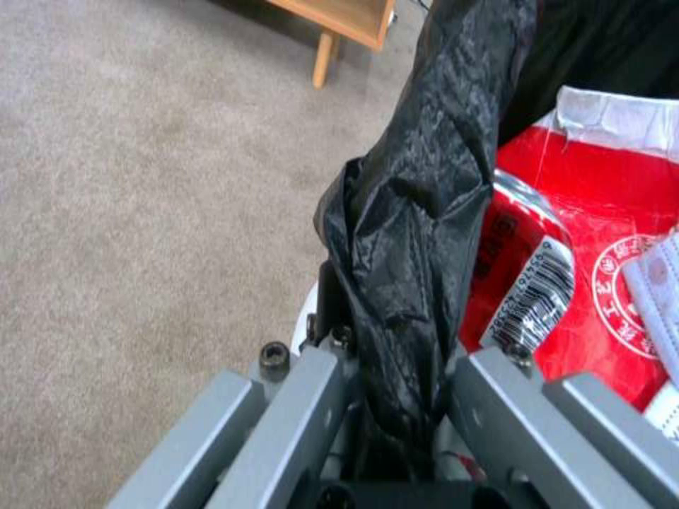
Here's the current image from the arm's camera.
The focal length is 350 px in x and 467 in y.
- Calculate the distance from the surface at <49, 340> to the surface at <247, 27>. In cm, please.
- About 88.3 cm.
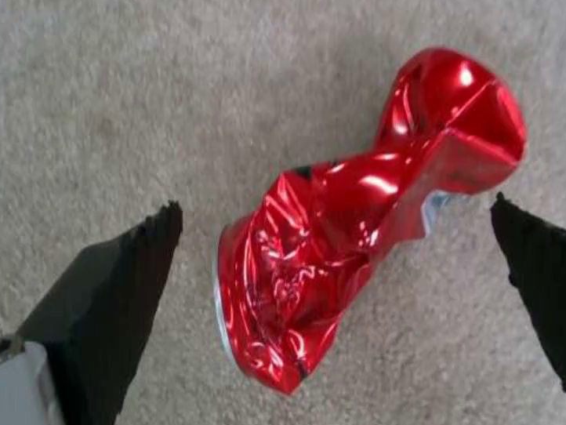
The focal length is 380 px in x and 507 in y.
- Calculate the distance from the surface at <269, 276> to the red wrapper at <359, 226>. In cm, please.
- About 3.6 cm.
